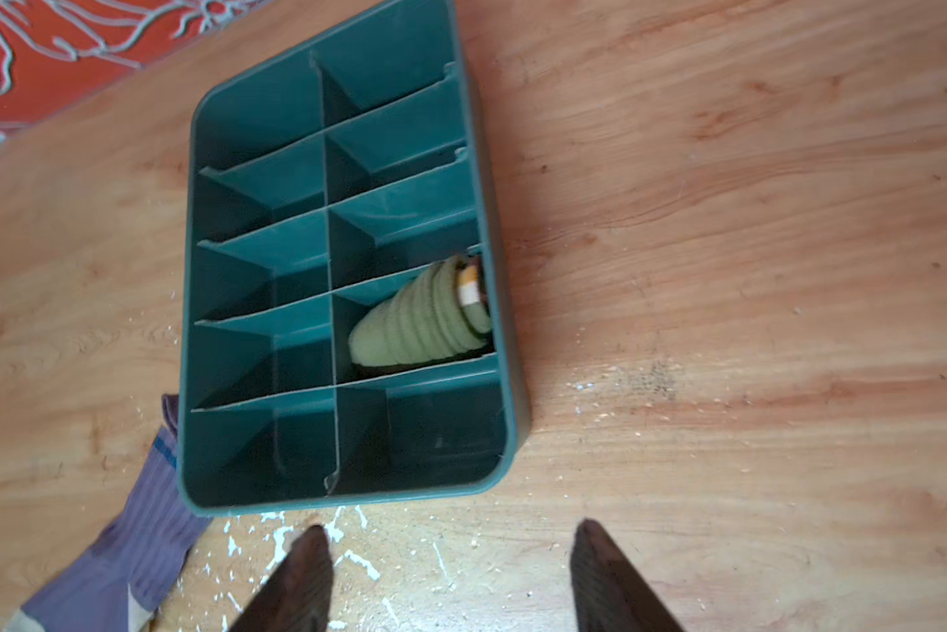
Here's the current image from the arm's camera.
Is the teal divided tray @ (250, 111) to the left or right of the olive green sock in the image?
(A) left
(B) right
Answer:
A
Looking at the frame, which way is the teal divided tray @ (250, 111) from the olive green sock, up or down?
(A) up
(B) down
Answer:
A
